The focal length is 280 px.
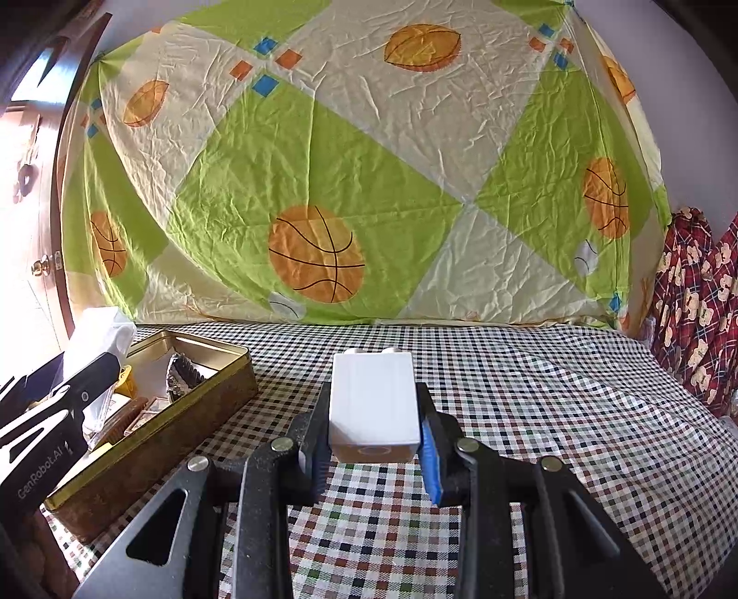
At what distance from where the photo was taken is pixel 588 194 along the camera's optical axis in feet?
1.214

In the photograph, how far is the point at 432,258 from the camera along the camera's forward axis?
42.8 centimetres

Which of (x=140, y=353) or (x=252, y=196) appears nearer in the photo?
(x=140, y=353)

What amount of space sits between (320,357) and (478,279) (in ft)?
0.904

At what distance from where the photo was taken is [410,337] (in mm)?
449

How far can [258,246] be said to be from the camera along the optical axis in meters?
0.426

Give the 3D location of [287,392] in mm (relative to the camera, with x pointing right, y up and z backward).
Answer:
(-98, -86, -307)

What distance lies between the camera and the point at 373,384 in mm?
102

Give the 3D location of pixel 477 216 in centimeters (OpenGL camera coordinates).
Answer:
(16.4, 15.8, -40.2)

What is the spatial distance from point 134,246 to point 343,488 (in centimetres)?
60.8

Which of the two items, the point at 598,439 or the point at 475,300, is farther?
the point at 475,300

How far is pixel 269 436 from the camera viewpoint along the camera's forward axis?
23.5 centimetres

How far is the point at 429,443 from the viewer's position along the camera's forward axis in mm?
83

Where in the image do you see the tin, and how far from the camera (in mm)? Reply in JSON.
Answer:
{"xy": [152, 443], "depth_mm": 161}

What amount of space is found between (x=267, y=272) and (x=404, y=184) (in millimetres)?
258

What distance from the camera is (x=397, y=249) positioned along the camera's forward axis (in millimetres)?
425

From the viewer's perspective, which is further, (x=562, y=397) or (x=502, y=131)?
(x=502, y=131)

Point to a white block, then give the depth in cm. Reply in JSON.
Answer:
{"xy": [371, 403], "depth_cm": 9.7}

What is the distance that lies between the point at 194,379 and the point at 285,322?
276mm
